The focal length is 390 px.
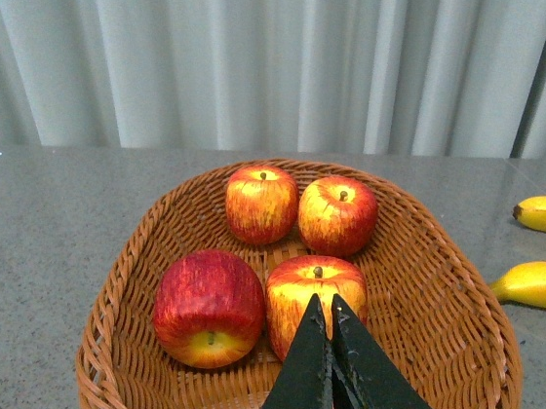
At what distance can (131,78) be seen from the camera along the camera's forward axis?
618mm

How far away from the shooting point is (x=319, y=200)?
0.331 metres

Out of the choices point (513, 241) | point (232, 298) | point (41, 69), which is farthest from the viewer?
point (41, 69)

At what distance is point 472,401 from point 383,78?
19.74 inches

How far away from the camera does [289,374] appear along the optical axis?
0.069m

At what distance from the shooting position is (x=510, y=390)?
0.173 metres

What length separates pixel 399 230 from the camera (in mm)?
337

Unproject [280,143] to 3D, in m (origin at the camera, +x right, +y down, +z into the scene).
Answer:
(0.013, -0.106, 0.686)

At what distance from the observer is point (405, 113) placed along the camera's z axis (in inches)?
25.23

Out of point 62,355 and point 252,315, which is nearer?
point 252,315

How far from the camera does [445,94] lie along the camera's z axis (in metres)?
0.600

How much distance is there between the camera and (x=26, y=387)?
255 mm

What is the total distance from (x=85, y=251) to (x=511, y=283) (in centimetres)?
39.8

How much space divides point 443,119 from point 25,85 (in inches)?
26.27

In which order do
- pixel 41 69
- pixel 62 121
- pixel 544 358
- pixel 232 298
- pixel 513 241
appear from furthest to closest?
pixel 62 121 > pixel 41 69 > pixel 513 241 > pixel 544 358 > pixel 232 298

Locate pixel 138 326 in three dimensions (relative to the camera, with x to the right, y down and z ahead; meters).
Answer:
(-0.085, 0.077, 0.244)

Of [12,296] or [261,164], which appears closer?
[12,296]

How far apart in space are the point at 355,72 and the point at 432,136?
6.44 inches

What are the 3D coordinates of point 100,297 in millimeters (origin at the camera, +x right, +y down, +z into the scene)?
(-105, 57, 236)

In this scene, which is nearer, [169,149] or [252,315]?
[252,315]

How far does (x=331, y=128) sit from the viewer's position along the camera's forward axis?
2.160 ft

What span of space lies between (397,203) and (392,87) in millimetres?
314

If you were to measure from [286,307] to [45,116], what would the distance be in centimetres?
61.0
